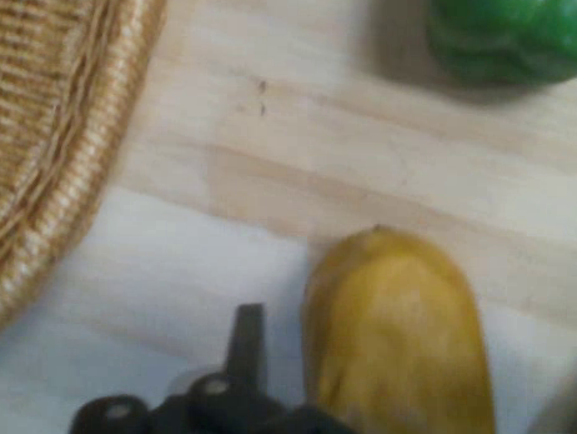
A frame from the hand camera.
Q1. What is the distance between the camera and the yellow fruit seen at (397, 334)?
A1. 201 mm.

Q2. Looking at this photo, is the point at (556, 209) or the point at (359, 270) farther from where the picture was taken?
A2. The point at (556, 209).

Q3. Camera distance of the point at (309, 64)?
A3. 262 mm.

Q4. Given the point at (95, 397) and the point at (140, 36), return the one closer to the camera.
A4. The point at (140, 36).

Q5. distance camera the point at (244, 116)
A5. 262 mm.

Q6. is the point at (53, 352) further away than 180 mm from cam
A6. Yep.

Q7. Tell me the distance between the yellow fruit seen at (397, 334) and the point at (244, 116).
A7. 100 mm.

